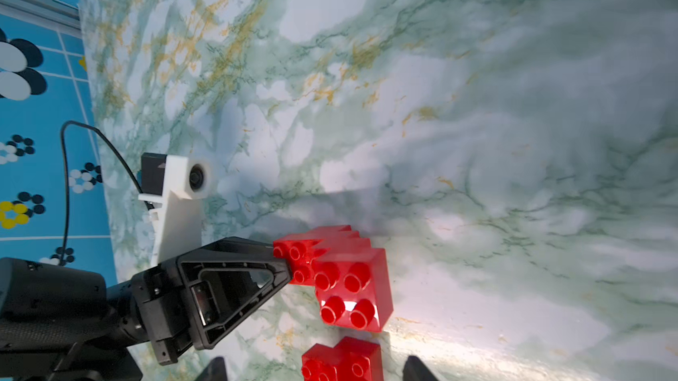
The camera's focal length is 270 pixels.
Query: In the camera on the hand, the lego at (353, 291) is how much up or down from the gripper center line? Use a full sentence.
Result: The gripper's vertical error to the lego at (353, 291), expressed in its own frame, is 0.002 meters up.
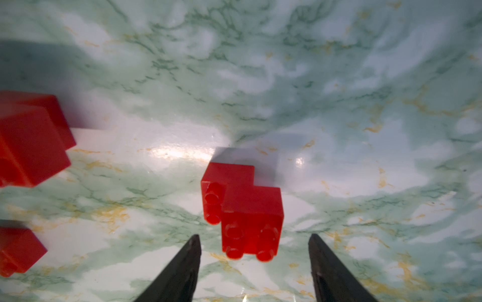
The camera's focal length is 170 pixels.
Query: In the camera on the hand, the short red lego brick at (49, 101) is how much up or down from the gripper center line? Use a full sentence.
Result: The gripper's vertical error to the short red lego brick at (49, 101), expressed in its own frame, is 0.068 meters up.
